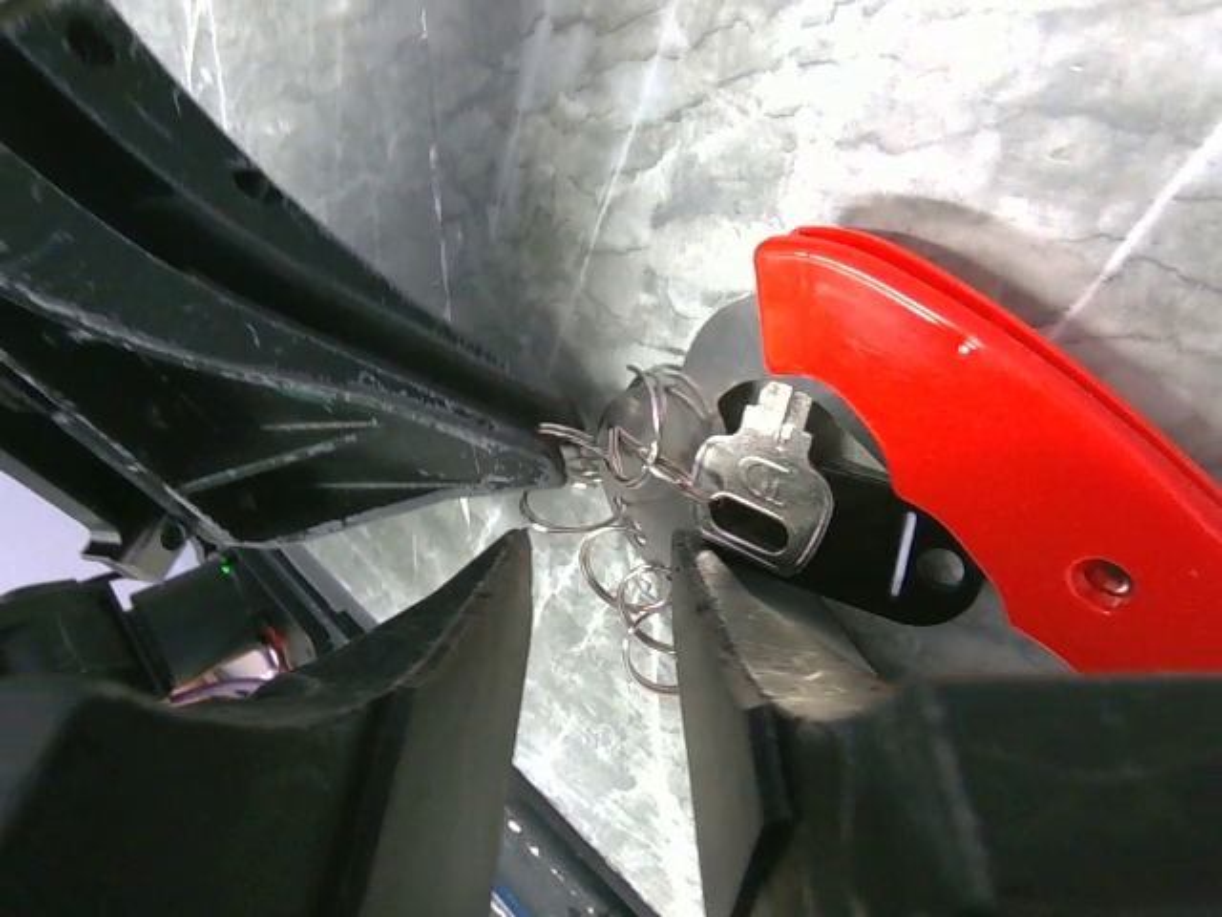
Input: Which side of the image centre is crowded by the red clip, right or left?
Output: Right.
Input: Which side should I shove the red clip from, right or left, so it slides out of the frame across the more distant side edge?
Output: Right.
